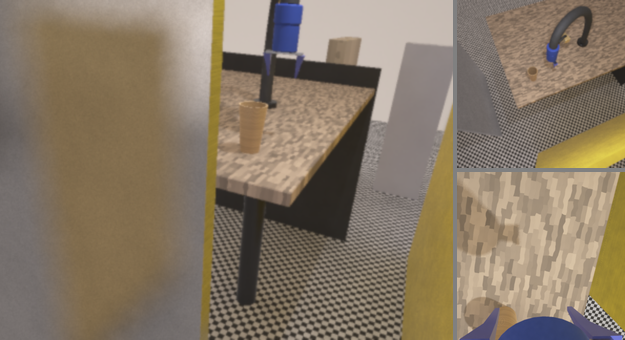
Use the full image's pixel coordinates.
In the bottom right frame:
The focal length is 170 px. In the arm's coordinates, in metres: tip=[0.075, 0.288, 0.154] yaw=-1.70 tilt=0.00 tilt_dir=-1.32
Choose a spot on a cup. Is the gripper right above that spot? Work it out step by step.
Cup: at (505, 320)
Where the gripper would land: (525, 264)
Offset right in the picture ≈ -0.037 m
Offset up in the picture ≈ -0.081 m
Picture right, in the arm's axes = (cos(yaw), sin(yaw)) = (cos(-1.70), sin(-1.70)) = (-0.129, -0.992)
Picture up, in the arm's axes = (-sin(yaw), cos(yaw)) = (0.992, -0.129)
Move = offset right × picture right + offset up × picture up = -0.037 × (-0.129, -0.992) + (-0.081) × (0.992, -0.129) = (-0.076, 0.047) m
New position = tip + move = (0.075, 0.288) + (-0.076, 0.047) = (-0.001, 0.335) m
Length of the move = √((-0.076)² + 0.047²) = 0.089 m
Lined up (within 0.02 m)? 0.089 ≥ 0.02, so no
